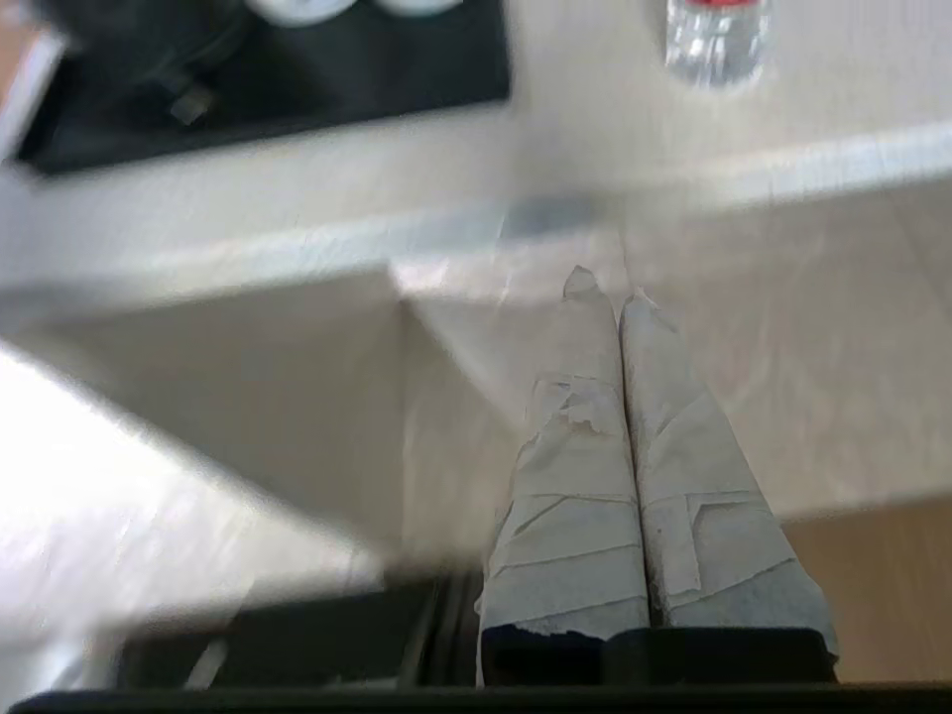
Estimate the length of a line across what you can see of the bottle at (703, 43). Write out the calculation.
Physical size ≈ 6.2 cm
Edges: (665, 43), (765, 43)
Apparent size = 765 - 665 = 100 px
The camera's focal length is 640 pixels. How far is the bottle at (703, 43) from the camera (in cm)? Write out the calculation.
Distance = focal length × physical size / apparent size = 640 × 6.2 / 100 = 39.7 cm
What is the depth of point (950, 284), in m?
1.216
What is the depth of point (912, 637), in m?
0.988
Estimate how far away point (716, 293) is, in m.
1.259
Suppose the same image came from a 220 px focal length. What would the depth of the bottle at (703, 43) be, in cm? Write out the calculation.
Distance = focal length × physical size / apparent size = 220 × 6.2 / 100 = 13.6 cm
